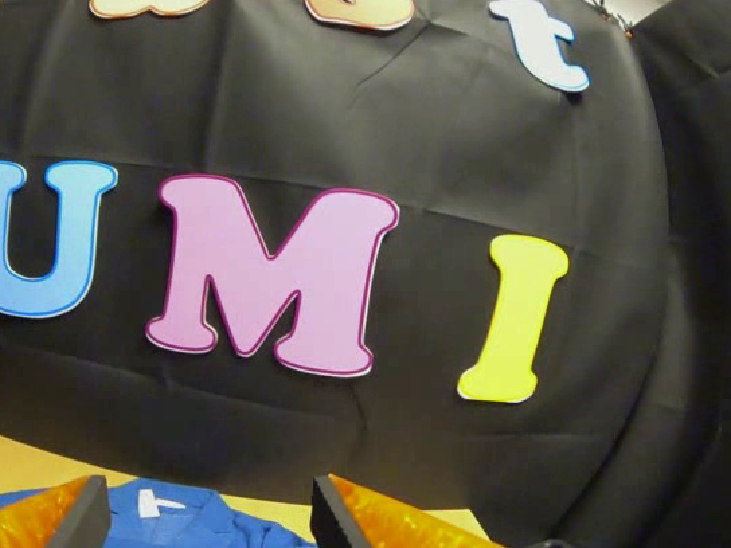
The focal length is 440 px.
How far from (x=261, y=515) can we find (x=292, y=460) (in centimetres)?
12.5

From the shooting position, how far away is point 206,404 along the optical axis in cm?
61.5

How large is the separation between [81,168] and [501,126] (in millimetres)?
690

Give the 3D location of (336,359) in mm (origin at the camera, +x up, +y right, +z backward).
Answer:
(-145, -40, -640)

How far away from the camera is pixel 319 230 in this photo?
616 millimetres

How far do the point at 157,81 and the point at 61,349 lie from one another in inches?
20.84

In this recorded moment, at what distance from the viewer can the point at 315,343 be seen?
2.069 feet

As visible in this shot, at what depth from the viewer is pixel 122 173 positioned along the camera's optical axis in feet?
1.81

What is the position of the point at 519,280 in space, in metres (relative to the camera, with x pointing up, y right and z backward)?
(-0.008, 0.263, -0.689)

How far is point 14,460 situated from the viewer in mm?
498

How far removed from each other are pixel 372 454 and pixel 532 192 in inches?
22.08

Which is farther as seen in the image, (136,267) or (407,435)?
(407,435)

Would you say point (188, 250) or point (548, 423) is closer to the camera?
point (188, 250)

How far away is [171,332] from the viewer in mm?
588

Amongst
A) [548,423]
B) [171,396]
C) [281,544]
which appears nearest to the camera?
[281,544]

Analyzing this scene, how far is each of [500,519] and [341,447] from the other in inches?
17.49

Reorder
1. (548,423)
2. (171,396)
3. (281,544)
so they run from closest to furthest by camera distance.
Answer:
(281,544)
(171,396)
(548,423)

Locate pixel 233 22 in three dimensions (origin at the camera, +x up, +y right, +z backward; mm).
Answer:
(471, -170, -568)

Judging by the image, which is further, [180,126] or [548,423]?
[548,423]

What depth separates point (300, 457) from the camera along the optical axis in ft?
2.15

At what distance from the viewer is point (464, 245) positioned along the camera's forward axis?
665mm

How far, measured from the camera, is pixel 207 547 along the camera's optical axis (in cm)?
47.0

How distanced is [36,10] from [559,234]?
1.04 metres
